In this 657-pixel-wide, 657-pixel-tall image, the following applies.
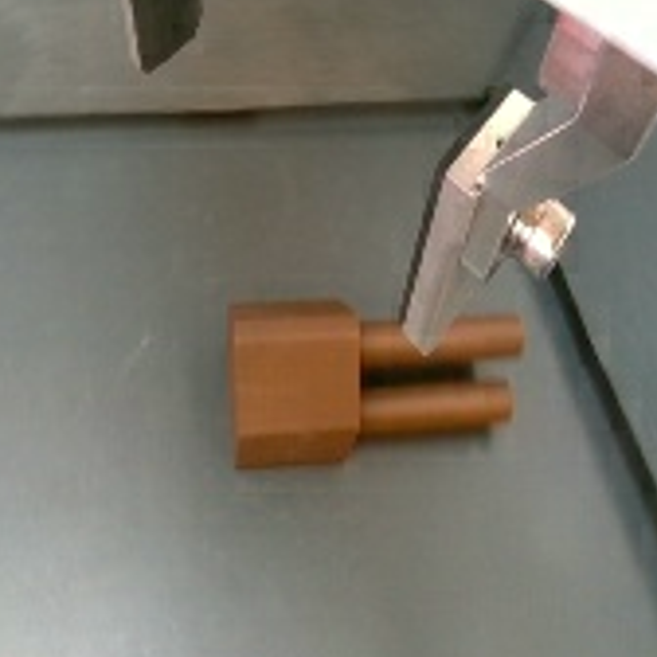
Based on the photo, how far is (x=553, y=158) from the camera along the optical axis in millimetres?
103

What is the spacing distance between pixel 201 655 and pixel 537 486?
126 mm

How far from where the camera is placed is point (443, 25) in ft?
0.966

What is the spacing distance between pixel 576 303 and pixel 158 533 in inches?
6.96

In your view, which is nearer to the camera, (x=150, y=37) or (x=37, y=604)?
(x=150, y=37)

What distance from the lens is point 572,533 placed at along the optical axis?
0.227 meters

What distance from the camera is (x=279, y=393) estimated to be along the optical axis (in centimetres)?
19.6

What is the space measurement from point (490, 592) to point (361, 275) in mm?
102

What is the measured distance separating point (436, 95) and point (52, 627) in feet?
0.782

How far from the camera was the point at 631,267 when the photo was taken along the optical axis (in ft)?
0.823

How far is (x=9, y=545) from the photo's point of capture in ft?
0.611

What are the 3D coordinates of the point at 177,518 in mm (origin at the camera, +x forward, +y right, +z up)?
(201, -50, -47)

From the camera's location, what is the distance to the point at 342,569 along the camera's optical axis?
205 millimetres

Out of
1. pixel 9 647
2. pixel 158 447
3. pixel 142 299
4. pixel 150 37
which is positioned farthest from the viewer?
pixel 142 299

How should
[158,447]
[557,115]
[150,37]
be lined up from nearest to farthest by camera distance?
1. [557,115]
2. [150,37]
3. [158,447]

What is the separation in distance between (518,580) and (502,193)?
0.446 feet

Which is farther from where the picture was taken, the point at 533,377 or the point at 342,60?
the point at 342,60

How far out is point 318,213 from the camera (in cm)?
26.8

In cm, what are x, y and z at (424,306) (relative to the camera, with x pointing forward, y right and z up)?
(13.3, 2.0, 0.4)

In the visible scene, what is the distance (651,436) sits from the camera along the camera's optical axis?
23.3cm

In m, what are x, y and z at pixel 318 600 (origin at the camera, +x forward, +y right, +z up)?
(0.200, -0.004, -0.065)

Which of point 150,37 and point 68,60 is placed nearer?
point 150,37

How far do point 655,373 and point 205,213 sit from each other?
179 millimetres
